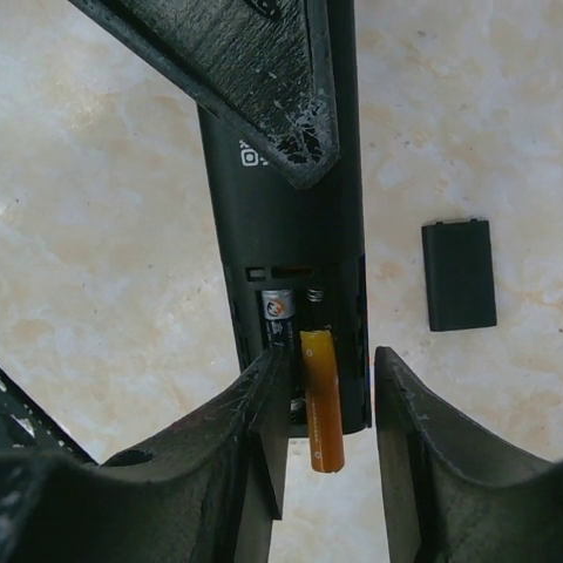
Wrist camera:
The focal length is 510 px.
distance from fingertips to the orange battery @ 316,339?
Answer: 0.3 inches
